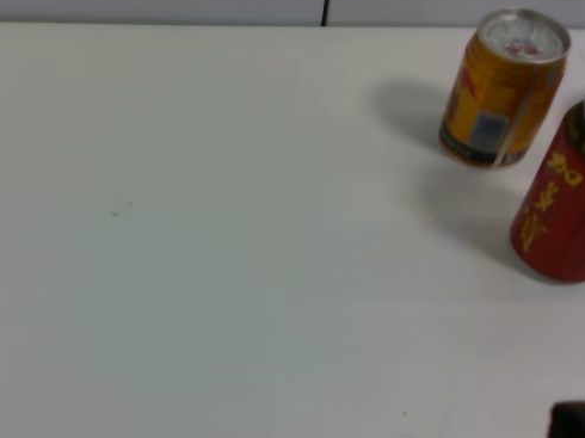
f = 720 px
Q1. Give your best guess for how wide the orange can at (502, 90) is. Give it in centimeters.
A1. 6.0

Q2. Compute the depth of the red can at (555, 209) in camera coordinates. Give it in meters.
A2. 0.403

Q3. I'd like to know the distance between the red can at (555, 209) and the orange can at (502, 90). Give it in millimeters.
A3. 93

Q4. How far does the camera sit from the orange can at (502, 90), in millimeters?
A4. 454

